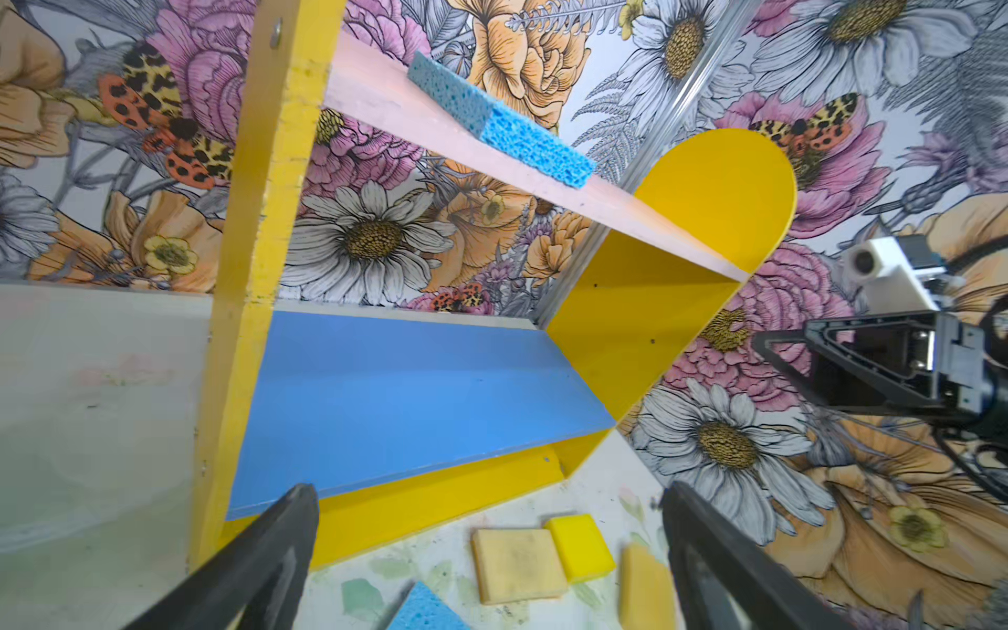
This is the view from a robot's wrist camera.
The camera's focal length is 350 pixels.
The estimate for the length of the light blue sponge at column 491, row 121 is 5 in.
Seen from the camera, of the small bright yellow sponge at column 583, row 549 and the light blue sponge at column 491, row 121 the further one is the small bright yellow sponge.
